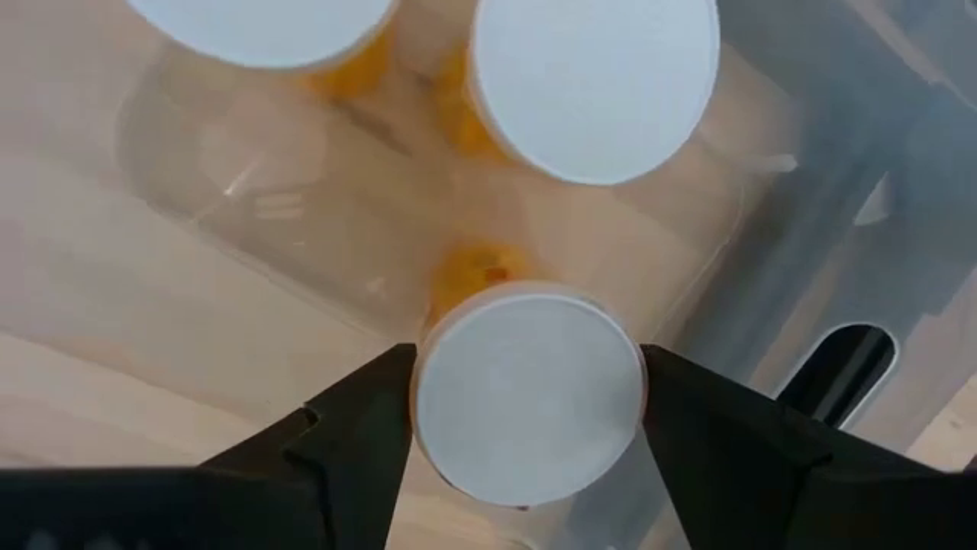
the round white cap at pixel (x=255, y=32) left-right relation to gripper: left
